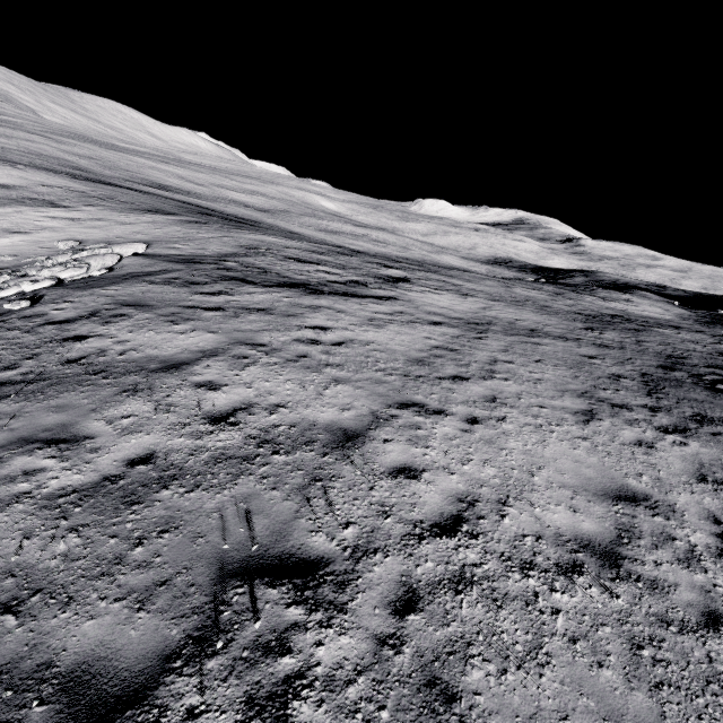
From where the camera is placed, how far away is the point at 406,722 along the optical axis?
3037 millimetres

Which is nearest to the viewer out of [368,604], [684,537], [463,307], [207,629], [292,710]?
[292,710]

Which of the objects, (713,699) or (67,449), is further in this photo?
(67,449)

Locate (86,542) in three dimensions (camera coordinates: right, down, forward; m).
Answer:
(-3.11, 2.05, 4.08)

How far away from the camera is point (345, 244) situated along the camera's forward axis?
61.1 meters

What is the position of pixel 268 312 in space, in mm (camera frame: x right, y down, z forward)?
(-2838, -1496, 11008)

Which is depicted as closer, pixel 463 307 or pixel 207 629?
pixel 207 629

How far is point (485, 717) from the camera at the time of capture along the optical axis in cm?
315

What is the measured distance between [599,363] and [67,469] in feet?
47.9

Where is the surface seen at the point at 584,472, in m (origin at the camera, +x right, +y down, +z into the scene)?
(4.02, 2.01, 6.52)

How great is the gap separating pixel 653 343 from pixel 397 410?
16.2 m

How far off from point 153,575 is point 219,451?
80.3 inches

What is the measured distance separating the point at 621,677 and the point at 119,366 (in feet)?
30.2

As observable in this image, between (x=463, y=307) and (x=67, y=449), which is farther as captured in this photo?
(x=463, y=307)

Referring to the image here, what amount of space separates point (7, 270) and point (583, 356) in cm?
2160

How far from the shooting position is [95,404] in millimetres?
6281

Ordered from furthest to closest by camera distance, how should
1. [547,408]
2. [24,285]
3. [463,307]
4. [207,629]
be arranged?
[463,307], [24,285], [547,408], [207,629]

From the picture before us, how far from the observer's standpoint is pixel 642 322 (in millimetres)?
23266

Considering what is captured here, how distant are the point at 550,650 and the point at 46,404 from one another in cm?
818

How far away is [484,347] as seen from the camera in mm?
11836

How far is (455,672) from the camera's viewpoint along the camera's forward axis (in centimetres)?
343

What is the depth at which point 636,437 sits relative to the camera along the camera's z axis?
8.02 meters

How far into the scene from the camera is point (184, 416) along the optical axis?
6.23 meters
